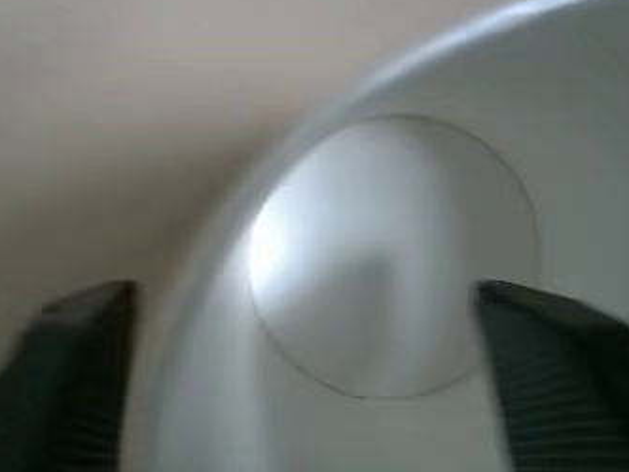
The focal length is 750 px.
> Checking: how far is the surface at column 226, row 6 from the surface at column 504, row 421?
Approximately 10.9 centimeters.
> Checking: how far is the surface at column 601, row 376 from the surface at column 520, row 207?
Approximately 7.9 centimeters.
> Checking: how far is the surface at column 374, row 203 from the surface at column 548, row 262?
Approximately 3.4 centimeters.
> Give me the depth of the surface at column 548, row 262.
Approximately 14.6 centimeters.
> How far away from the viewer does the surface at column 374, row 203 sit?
Approximately 15.1 centimeters.
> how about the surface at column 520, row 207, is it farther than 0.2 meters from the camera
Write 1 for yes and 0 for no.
0
